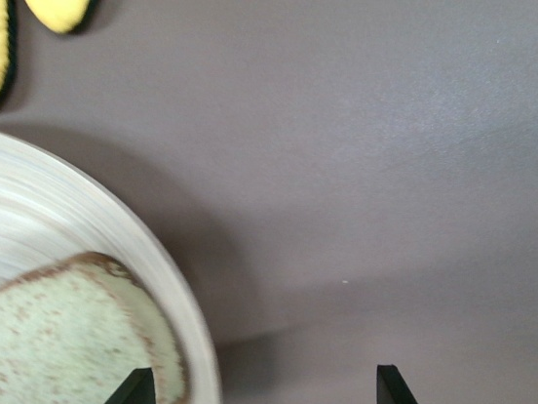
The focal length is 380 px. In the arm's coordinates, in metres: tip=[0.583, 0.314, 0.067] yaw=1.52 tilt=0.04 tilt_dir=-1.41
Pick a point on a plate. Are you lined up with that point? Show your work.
Plate: at (45, 212)
Spot straight below the gripper: (276, 321)
Offset right in the picture ≈ -0.115 m
Offset up in the picture ≈ 0.069 m
Picture right, in the arm's axes = (cos(yaw), sin(yaw)) = (cos(1.52), sin(1.52)) = (0.051, 0.999)
Picture up, in the arm's axes = (-sin(yaw), cos(yaw)) = (-0.999, 0.051)
Move = offset right · picture right + offset up · picture up = -0.115 · (0.051, 0.999) + 0.069 · (-0.999, 0.051) = (-0.075, -0.111) m
Target = tip + move = (0.583, 0.314) + (-0.075, -0.111) = (0.508, 0.203) m
Distance to move = √((-0.075)² + (-0.111)²) = 0.134 m
Lined up (within 0.02 m)? 0.134 ≥ 0.02, so no
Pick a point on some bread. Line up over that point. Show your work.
Bread: at (64, 331)
Spot straight below the gripper: (276, 321)
Offset right in the picture ≈ -0.103 m
Offset up in the picture ≈ 0.010 m, after correcting for the viewing angle (in raw pixels, the point is below the landing spot)
Picture right, in the arm's axes = (cos(yaw), sin(yaw)) = (cos(1.52), sin(1.52)) = (0.051, 0.999)
Picture up, in the arm's axes = (-sin(yaw), cos(yaw)) = (-0.999, 0.051)
Move = offset right · picture right + offset up · picture up = -0.103 · (0.051, 0.999) + 0.010 · (-0.999, 0.051) = (-0.015, -0.102) m
Target = tip + move = (0.583, 0.314) + (-0.015, -0.102) = (0.568, 0.212) m
Distance to move = √((-0.015)² + (-0.102)²) = 0.103 m
Lined up before moving (within 0.02 m)? 0.103 ≥ 0.02, so no
